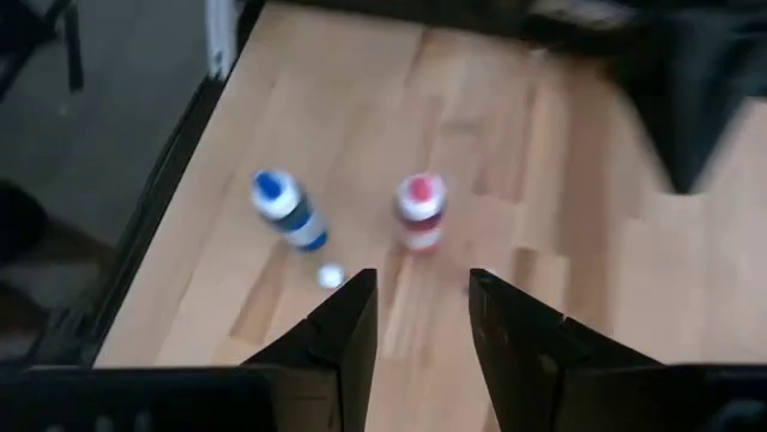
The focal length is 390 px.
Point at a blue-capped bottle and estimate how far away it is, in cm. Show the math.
Location: (278, 193)
Edges: (272, 225), (305, 193)
Size in the image = √((305 − 272)² + (225 − 193)²) = 46 px
Real size ≈ 3.1 cm
Depth = focal length × real size / size in the image = 390 × 3.1 / 46 = 26.3 cm
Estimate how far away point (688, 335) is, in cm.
29.6
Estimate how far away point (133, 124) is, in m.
1.363
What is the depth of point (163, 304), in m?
0.327
